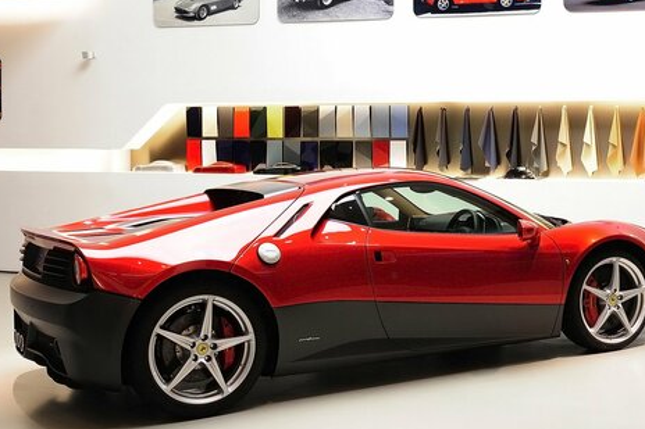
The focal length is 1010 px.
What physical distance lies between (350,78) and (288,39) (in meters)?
0.77

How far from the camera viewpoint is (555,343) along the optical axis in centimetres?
618

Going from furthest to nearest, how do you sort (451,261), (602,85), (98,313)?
(602,85) → (451,261) → (98,313)

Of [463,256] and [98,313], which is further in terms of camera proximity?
[463,256]

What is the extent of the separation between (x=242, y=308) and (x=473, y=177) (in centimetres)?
563

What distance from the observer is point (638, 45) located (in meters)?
9.16

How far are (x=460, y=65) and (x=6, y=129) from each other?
5065 mm

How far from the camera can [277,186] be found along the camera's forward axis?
5.39 m

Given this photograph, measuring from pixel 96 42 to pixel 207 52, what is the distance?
128 centimetres

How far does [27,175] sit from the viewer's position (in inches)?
417

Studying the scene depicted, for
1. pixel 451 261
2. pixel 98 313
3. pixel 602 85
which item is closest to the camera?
pixel 98 313

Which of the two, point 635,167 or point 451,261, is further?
point 635,167

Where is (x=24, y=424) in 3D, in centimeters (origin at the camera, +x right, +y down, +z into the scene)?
(-136, 96, 465)

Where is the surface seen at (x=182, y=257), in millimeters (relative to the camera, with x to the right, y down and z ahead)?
(-636, 196, 4623)

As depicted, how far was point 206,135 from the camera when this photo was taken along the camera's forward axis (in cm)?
1078

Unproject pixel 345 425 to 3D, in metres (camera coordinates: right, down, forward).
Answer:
(0.10, 0.95, 4.51)

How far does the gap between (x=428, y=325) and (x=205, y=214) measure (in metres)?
1.30

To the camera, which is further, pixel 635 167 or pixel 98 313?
pixel 635 167

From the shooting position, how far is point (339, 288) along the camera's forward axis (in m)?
4.97

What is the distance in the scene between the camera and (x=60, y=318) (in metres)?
4.54

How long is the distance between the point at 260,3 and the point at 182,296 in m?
6.17

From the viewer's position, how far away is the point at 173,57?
34.6 feet

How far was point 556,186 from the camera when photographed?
9.20 meters
